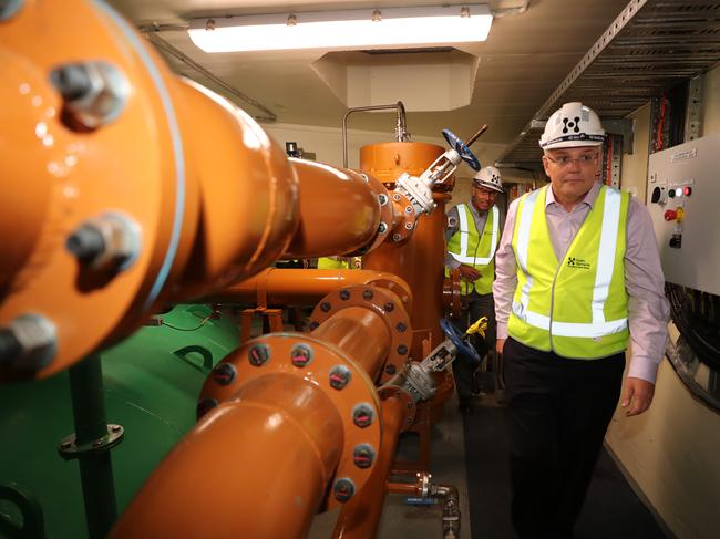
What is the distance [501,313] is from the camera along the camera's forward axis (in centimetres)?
189

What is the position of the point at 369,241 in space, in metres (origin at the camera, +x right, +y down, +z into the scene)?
(0.02, -0.06, 0.91)

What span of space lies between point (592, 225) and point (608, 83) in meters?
0.78

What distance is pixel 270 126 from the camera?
14.5 feet

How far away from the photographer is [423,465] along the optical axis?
2.11 meters

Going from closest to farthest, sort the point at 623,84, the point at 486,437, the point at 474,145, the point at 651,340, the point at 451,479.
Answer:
the point at 651,340 → the point at 623,84 → the point at 451,479 → the point at 486,437 → the point at 474,145

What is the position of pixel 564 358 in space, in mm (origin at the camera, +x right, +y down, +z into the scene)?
(728, 315, 1583)

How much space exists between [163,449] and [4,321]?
143 centimetres

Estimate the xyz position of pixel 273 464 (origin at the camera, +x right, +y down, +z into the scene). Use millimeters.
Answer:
(-91, 203, 463)

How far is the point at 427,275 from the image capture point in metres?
2.45

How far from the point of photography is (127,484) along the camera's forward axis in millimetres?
1343

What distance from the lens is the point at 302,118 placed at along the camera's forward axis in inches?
165

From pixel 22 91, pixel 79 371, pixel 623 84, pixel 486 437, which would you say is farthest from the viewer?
pixel 486 437

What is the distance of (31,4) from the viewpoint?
0.82ft

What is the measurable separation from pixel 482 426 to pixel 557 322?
162 cm

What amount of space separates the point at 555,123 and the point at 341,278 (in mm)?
1012

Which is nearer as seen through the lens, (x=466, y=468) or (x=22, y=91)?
(x=22, y=91)

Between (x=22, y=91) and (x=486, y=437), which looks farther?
(x=486, y=437)

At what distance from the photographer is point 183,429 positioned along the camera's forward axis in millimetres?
1596

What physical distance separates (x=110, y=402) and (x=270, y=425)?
52.1 inches

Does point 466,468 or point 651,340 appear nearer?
point 651,340

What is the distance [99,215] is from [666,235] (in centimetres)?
201

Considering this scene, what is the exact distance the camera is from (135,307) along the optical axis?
27cm
